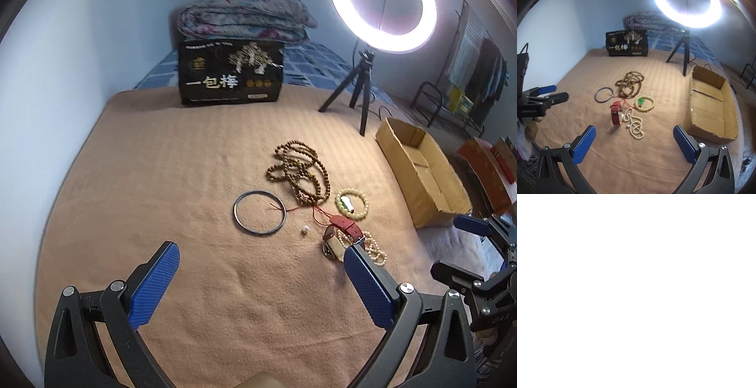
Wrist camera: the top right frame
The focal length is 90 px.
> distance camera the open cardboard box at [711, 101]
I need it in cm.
24.1
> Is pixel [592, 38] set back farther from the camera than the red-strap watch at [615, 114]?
Yes.
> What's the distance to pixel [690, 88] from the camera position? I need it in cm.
23.6
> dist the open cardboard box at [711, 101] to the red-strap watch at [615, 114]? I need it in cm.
31.8
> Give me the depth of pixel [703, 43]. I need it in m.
0.715
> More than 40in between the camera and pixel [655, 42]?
No.
